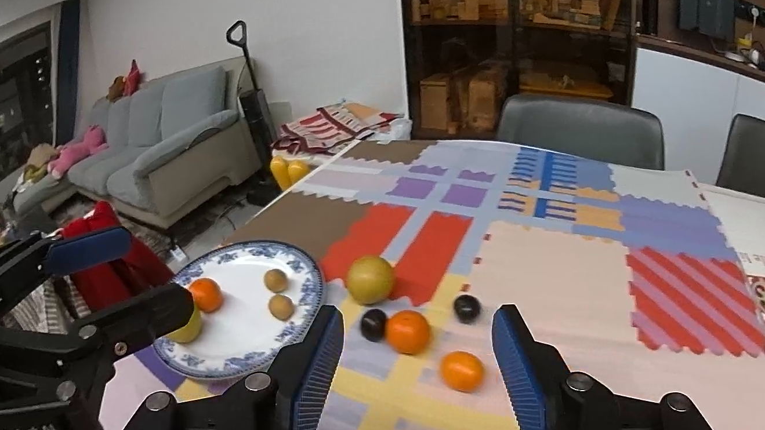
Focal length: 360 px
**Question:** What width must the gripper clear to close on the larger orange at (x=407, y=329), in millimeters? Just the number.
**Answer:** 38

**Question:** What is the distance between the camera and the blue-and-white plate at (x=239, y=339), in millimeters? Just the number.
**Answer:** 312

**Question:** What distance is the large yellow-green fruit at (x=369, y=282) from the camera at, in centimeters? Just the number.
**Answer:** 34.1

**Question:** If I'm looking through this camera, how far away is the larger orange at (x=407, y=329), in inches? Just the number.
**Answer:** 11.6

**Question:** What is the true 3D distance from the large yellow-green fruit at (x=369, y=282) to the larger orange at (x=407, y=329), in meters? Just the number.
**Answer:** 0.068

